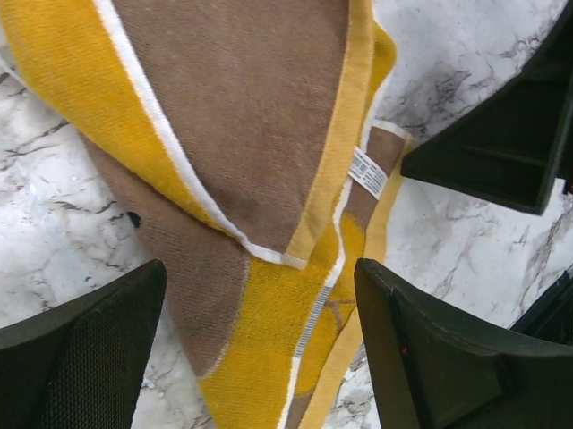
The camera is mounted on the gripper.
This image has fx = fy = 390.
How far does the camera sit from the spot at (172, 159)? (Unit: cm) 16.7 centimetres
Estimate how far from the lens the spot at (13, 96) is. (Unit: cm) 16.1 centimetres
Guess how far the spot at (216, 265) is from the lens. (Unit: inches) 7.6 inches
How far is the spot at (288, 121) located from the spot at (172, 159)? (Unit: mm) 60 millimetres
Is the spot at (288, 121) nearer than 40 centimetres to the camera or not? yes
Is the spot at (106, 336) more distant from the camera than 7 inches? no
